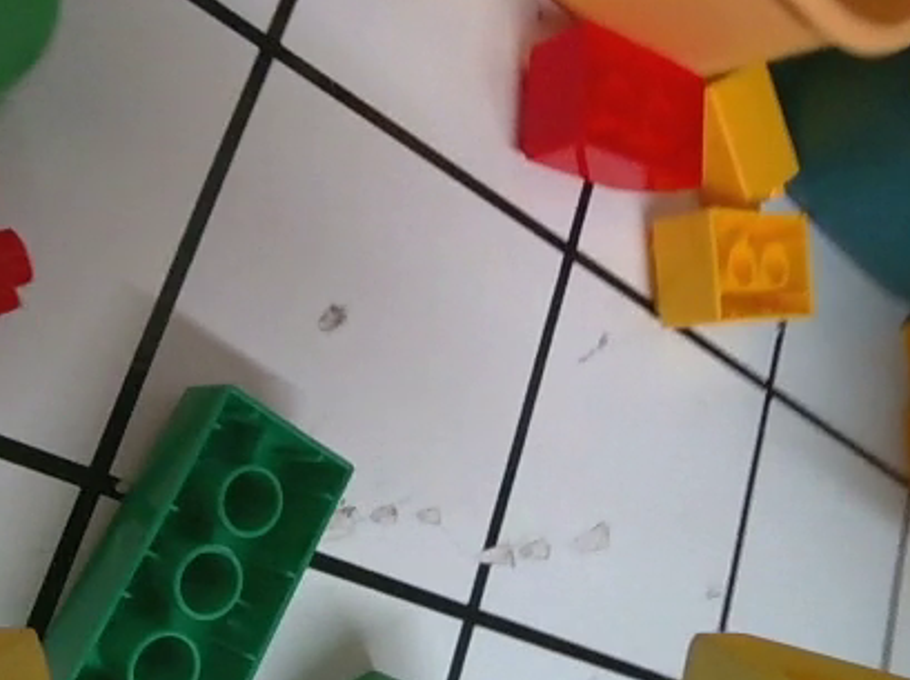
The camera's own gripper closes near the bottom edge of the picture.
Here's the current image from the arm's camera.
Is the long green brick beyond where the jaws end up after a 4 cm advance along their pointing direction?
yes
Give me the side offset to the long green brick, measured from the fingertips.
It comes to 2.9 cm left.
